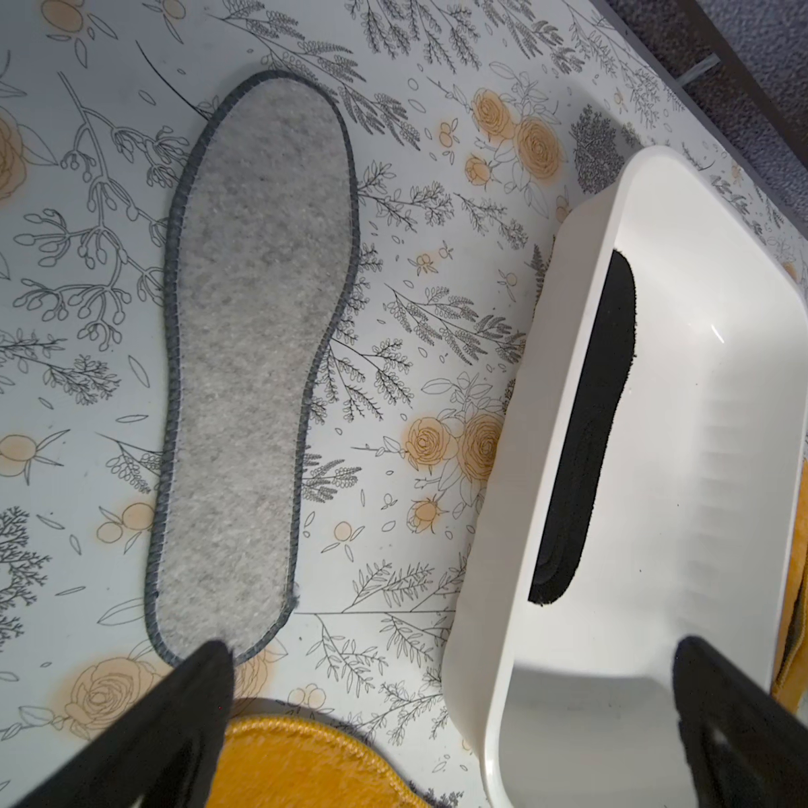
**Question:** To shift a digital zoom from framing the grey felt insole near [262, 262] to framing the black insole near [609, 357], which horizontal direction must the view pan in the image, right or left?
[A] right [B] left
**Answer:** [A]

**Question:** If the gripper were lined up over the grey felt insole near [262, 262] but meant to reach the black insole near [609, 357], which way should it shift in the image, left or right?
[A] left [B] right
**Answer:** [B]

